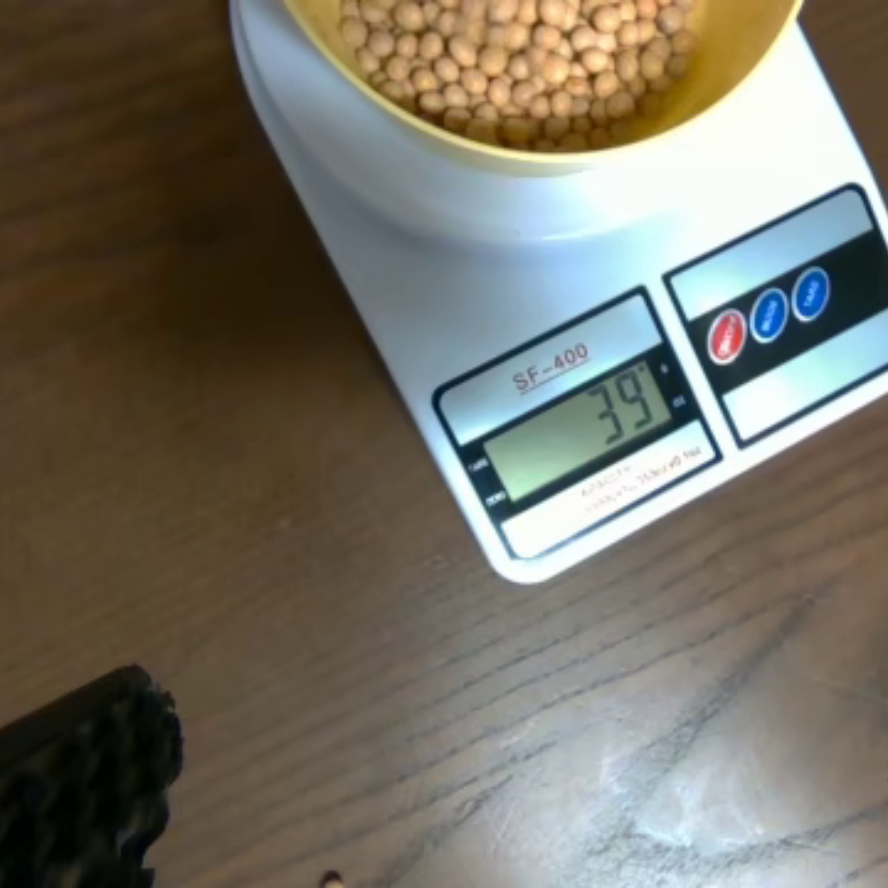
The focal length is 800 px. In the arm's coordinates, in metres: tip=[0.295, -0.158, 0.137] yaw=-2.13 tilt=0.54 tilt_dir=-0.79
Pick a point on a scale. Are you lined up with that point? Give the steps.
Scale: at (637, 316)
Spot straight below the gripper: (478, 592)
Gap right in the picture ≈ 0.041 m
Gap up in the picture ≈ 0.079 m
Picture right, in the arm's axes = (cos(yaw), sin(yaw)) = (cos(-2.13), sin(-2.13)) = (-0.531, -0.848)
Picture up, in the arm's axes = (-sin(yaw), cos(yaw)) = (0.848, -0.531)
Move = gap right × picture right + gap up × picture up = 0.041 × (-0.531, -0.848) + 0.079 × (0.848, -0.531) = (0.045, -0.077) m
Goal = tip + move = (0.295, -0.158) + (0.045, -0.077) = (0.340, -0.235) m
Length of the move = √(0.045² + (-0.077)²) = 0.089 m
Lined up (within 0.02 m)? 0.089 ≥ 0.02, so no
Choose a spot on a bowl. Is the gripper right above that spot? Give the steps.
Bowl: at (743, 40)
Spot straight below the gripper: (478, 592)
Gap right in the picture ≈ 0.053 m
Gap up in the picture ≈ 0.130 m
Picture right, in the arm's axes = (cos(yaw), sin(yaw)) = (cos(-2.13), sin(-2.13)) = (-0.531, -0.848)
Picture up, in the arm's axes = (-sin(yaw), cos(yaw)) = (0.848, -0.531)
Move = gap right × picture right + gap up × picture up = 0.053 × (-0.531, -0.848) + 0.130 × (0.848, -0.531) = (0.082, -0.114) m
Goal = tip + move = (0.295, -0.158) + (0.082, -0.114) = (0.377, -0.272) m
Length of the move = √(0.082² + (-0.114)²) = 0.140 m
Lined up (within 0.02 m)? 0.140 ≥ 0.02, so no
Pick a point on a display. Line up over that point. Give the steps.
Display: at (610, 415)
Spot straight below the gripper: (478, 592)
Gap right in the picture ≈ 0.035 m
Gap up in the picture ≈ 0.051 m
Picture right, in the arm's axes = (cos(yaw), sin(yaw)) = (cos(-2.13), sin(-2.13)) = (-0.531, -0.848)
Picture up, in the arm's axes = (-sin(yaw), cos(yaw)) = (0.848, -0.531)
Move = gap right × picture right + gap up × picture up = 0.035 × (-0.531, -0.848) + 0.051 × (0.848, -0.531) = (0.025, -0.057) m
Goal = tip + move = (0.295, -0.158) + (0.025, -0.057) = (0.320, -0.215) m
Length of the move = √(0.025² + (-0.057)²) = 0.062 m
Lined up before the move (within 0.02 m)? 0.062 ≥ 0.02, so no
